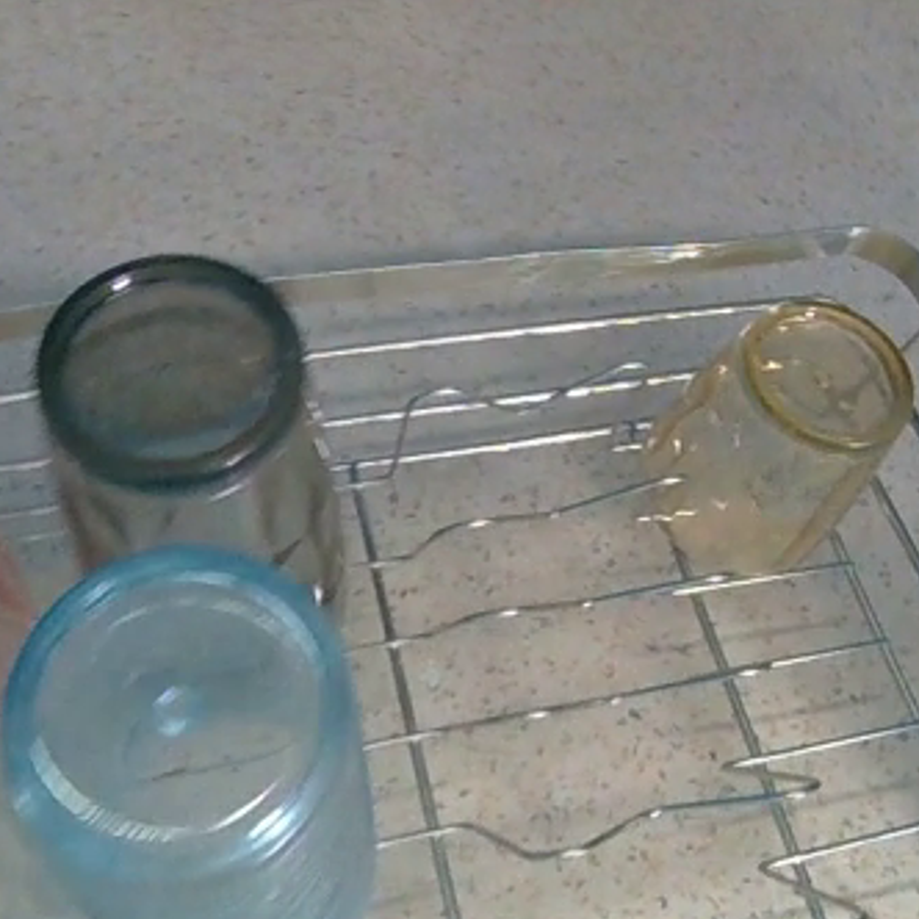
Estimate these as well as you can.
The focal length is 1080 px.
Question: If a right-to-left scan line sweeps across the photo, does it pass the gripper after or before the blue-tinted cup seen at [186, 781]?
A. before
B. after
Answer: A.

Question: Sweeping your gaze up the frame from its lower edge, which would you notice first, the grey cup seen at [181, 394] or the blue-tinted cup seen at [186, 781]?
A. the blue-tinted cup
B. the grey cup
Answer: A.

Question: If a lamp at the camera lit two equally pale objects, which would get less light, the blue-tinted cup seen at [186, 781] or the orange cup seen at [790, 435]?
A. the blue-tinted cup
B. the orange cup
Answer: B.

Question: With +z pointing forward from the camera, does the blue-tinted cup seen at [186, 781] have the greater z coordinate compared with the orange cup seen at [790, 435]?
A. yes
B. no
Answer: B.

Question: After a horizontal flip of the picture, would the orange cup seen at [790, 435] sit further to the left or right than the blue-tinted cup seen at [186, 781]?
A. left
B. right
Answer: A.

Question: Suppose the picture is shown in a mirror. Does the orange cup seen at [790, 435] then appear on the right?
A. yes
B. no
Answer: B.

